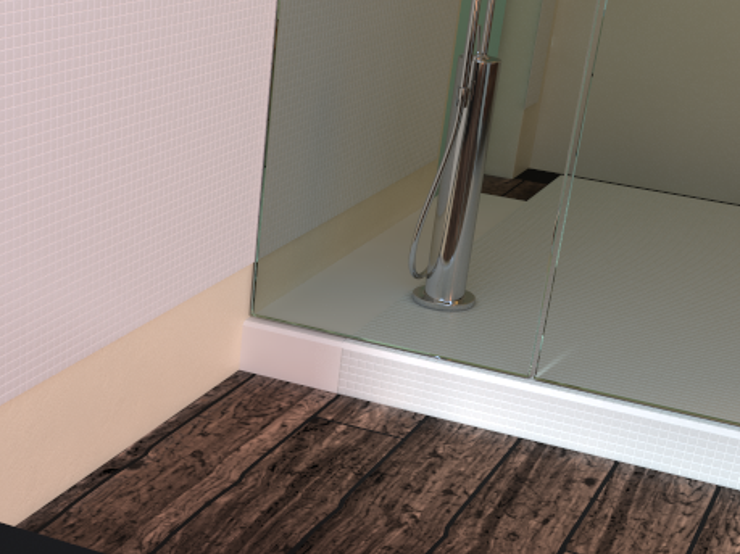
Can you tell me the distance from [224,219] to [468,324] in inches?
22.3

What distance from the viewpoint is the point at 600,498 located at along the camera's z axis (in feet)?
9.34

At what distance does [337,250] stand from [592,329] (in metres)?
0.58

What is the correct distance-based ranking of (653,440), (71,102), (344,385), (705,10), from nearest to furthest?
(71,102), (705,10), (653,440), (344,385)

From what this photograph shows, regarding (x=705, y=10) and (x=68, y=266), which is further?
(x=705, y=10)

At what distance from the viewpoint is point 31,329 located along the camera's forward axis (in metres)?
2.39

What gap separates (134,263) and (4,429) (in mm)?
447

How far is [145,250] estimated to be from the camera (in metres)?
2.72

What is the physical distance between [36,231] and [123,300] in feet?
1.22

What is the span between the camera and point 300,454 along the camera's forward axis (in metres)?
2.90

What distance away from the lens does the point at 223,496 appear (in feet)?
8.83

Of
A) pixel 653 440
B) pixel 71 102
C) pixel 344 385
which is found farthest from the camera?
pixel 344 385

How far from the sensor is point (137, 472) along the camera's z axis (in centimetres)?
275

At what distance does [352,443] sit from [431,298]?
1.19ft

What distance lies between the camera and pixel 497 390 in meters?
3.07

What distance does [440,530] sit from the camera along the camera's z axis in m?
2.65

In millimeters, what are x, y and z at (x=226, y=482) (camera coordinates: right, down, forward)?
(-279, 400, 2750)

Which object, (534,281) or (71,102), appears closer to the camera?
(71,102)

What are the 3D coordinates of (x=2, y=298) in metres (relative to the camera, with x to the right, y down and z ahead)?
(-0.59, 0.03, 2.29)

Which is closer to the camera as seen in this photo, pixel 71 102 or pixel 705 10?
pixel 71 102

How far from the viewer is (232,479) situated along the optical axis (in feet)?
9.07

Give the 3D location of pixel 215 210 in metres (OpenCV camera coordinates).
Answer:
(-0.32, -0.14, 2.97)

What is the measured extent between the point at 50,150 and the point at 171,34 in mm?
412
